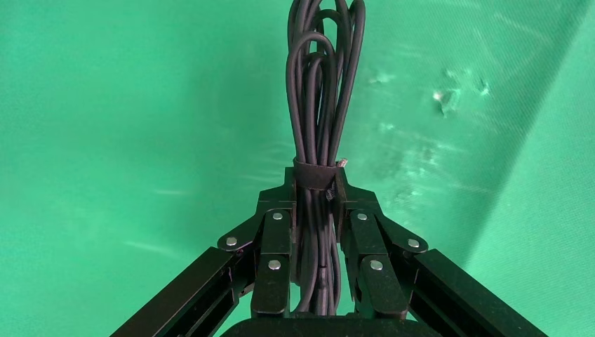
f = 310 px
more distant: the spot at 175,314 or the spot at 445,38 ... spot at 445,38
the spot at 345,231 / the spot at 410,205 distance (millimeters) ... 88
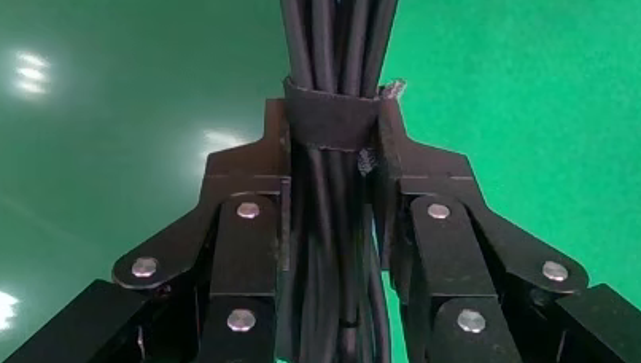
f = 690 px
more distant: the spot at 325,102 or the spot at 637,331 ... spot at 325,102
the spot at 132,311 / the spot at 637,331 distance (millimeters) ... 71
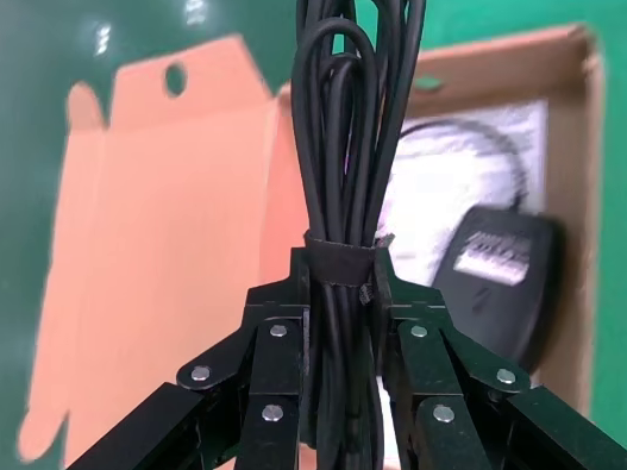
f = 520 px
more distant: the spot at 338,136 or the spot at 406,345 ... spot at 338,136
the spot at 220,394 / the spot at 376,311 distance (millimeters) ... 54
